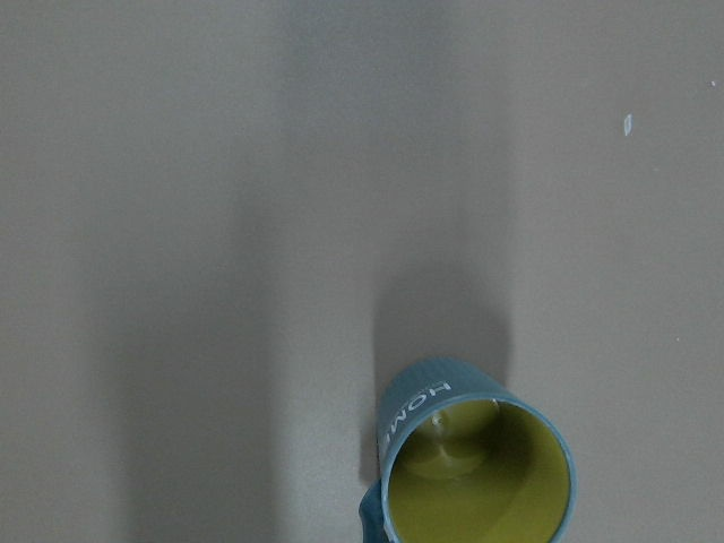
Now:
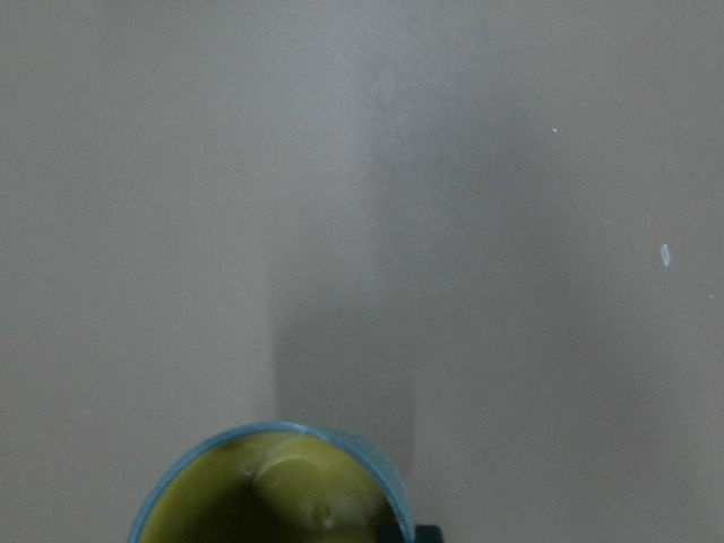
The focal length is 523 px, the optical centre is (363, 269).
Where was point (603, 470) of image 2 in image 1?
[497, 301]
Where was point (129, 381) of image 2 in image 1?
[21, 149]
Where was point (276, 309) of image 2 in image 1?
[202, 97]
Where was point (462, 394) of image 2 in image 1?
[385, 217]
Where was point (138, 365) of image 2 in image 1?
[32, 132]
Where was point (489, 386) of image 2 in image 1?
[412, 213]
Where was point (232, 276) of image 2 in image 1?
[153, 49]
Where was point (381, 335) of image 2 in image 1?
[314, 146]
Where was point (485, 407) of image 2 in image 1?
[405, 233]
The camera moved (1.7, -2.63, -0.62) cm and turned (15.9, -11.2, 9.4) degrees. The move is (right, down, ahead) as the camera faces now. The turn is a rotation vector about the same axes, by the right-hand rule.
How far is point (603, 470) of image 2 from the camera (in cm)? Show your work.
Same point in image 1: (497, 301)
Lens distortion: small
With the camera's turn undone = (497, 301) rotated by (-15.9, 11.2, -9.4) degrees = (641, 426)
Parallax in y = 426 − 470 = -44 px
Pixels from centre = 426 − 269 = 157 px
Depth = (focal length × move down − pixels from centre × move ahead) / parallax = (523 × (-2.63) − 157 × (-0.62)) / (-44) = (-1375.49 − (-97.34)) / (-44) = -1278.15 / (-44) = 29.0 cm
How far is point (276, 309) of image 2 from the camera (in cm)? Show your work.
Same point in image 1: (202, 97)
Lens distortion: small
With the camera's turn undone = (202, 97) rotated by (-15.9, 11.2, -9.4) degrees = (301, 269)
Parallax in y = 269 − 309 = -40 px
Pixels from centre = 269 − 269 = 0 px
Depth = (focal length × move down − pixels from centre × move ahead) / parallax = (523 × (-2.63) − 0 × (-0.62)) / (-40) = (-1375.49 − 0) / (-40) = -1375.49 / (-40) = 34.4 cm
